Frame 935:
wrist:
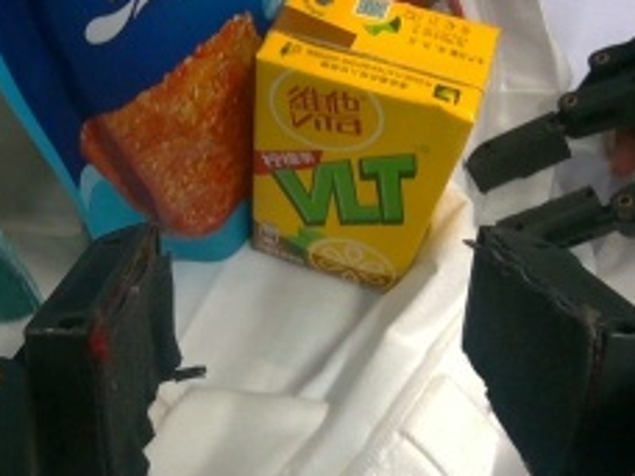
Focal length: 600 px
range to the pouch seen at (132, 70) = 15.3 cm
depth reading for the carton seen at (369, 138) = 18.3 cm
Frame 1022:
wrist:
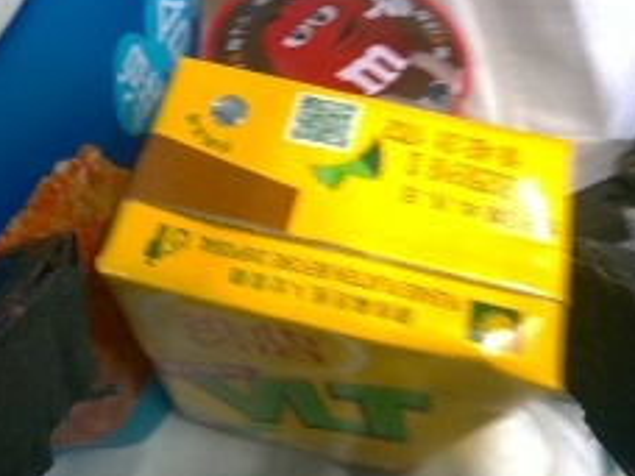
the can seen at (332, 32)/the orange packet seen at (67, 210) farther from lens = The can
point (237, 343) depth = 9.5 cm
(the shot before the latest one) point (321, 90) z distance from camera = 17.2 cm
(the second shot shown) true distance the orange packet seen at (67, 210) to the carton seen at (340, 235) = 4.4 cm
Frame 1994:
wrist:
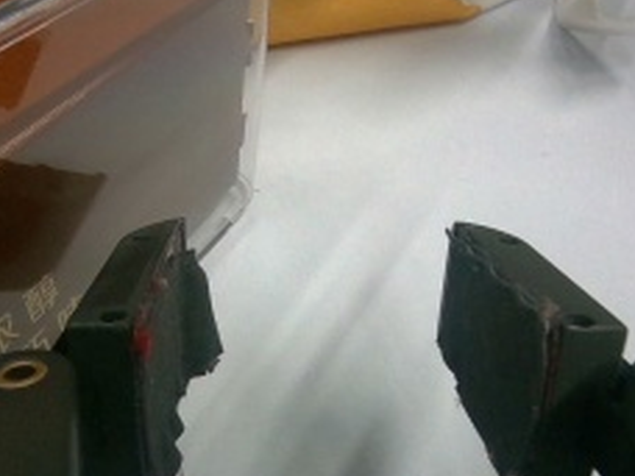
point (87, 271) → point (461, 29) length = 18.0 cm
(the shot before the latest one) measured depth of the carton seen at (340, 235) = 8.5 cm
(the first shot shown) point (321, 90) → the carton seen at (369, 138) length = 2.1 cm
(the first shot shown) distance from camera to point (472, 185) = 27.3 cm
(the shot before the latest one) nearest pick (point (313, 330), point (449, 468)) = Point (313, 330)
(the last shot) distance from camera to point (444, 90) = 20.0 cm
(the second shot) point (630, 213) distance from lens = 19.0 cm
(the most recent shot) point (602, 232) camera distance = 16.7 cm
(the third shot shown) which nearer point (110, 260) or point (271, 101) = Point (110, 260)
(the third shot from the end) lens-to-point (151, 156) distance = 18.2 cm
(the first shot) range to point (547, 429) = 8.3 cm
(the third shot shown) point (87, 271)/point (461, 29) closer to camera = Point (87, 271)
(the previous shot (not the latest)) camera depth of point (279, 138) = 9.1 cm
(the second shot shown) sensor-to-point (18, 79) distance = 7.7 cm
